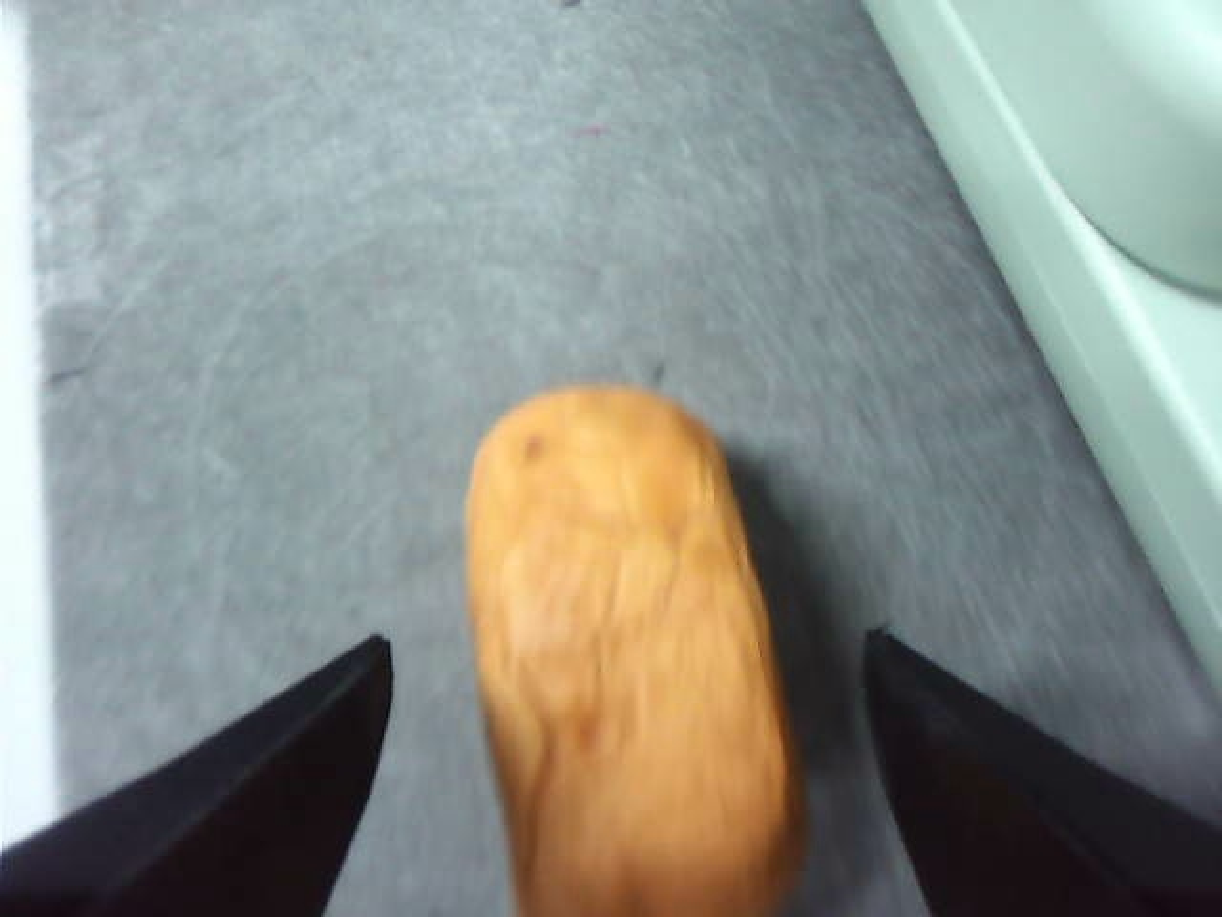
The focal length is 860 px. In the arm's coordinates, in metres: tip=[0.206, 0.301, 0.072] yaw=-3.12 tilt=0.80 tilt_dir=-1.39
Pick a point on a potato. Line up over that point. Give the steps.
Potato: pixel (631, 652)
Spot straight below the gripper: (633, 663)
Offset right in the image ≈ -0.001 m
Offset up in the image ≈ 0.001 m
Image right, in the arm's axes = (cos(yaw), sin(yaw)) = (cos(-3.12), sin(-3.12)) = (-1.000, -0.022)
Image up, in the arm's axes = (-sin(yaw), cos(yaw)) = (0.022, -1.000)
Move = offset right × image right + offset up × image up = -0.001 × (-1.000, -0.022) + 0.001 × (0.022, -1.000) = (0.001, -0.001) m
Target = tip + move = (0.206, 0.301) + (0.001, -0.001) = (0.207, 0.300) m
Distance to move = √(0.001² + (-0.001)²) = 0.001 m
Lined up to begin with (within 0.02 m)? 0.001 < 0.02, so yes
